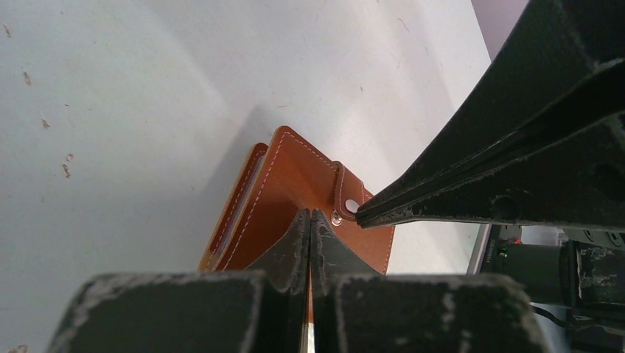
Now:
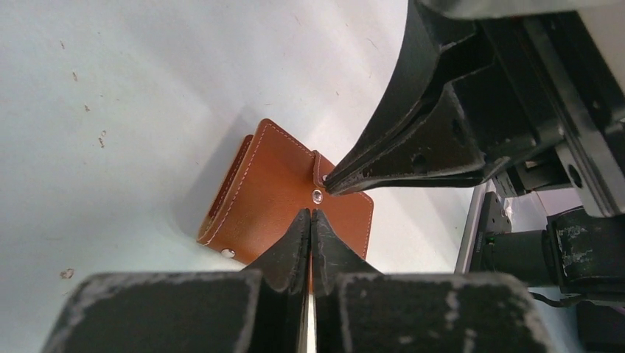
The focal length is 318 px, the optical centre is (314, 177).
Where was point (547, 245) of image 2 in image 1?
[565, 264]
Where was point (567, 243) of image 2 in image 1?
[589, 264]
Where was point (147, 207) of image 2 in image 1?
[130, 250]
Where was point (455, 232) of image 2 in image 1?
[468, 241]
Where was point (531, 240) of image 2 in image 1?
[548, 256]
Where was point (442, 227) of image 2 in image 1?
[456, 237]
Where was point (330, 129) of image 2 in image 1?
[351, 134]
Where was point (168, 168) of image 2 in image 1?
[157, 197]
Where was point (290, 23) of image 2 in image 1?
[314, 0]
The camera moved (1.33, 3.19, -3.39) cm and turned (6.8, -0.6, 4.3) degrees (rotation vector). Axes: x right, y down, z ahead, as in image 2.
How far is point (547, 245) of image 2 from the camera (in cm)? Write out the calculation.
Match in image 1: (565, 264)
Lens distortion: small
Without the rotation = (565, 264) rotated by (-6.8, 0.6, -4.3) degrees = (588, 287)
Disparity in y = 287 - 245 = 42 px
Pixels from centre = 287 - 177 = 110 px
Depth = (focal length * move down - pixels from centre * move ahead) / disparity = (318 * 3.19 - 110 * (-3.39)) / 42 = (1014.42 - (-372.9)) / 42 = 1387.32 / 42 = 33.0 cm
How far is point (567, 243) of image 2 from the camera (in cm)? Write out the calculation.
Match in image 1: (589, 264)
Lens distortion: small
Without the rotation = (589, 264) rotated by (-6.8, 0.6, -4.3) degrees = (613, 285)
Disparity in x = 613 - 567 = 46 px
Pixels from centre = 613 - 314 = 299 px
Depth = (focal length * move right - pixels from centre * move ahead) / disparity = (318 * 1.33 - 299 * (-3.39)) / 46 = (422.94 - (-1013.61)) / 46 = 1436.55 / 46 = 31.2 cm
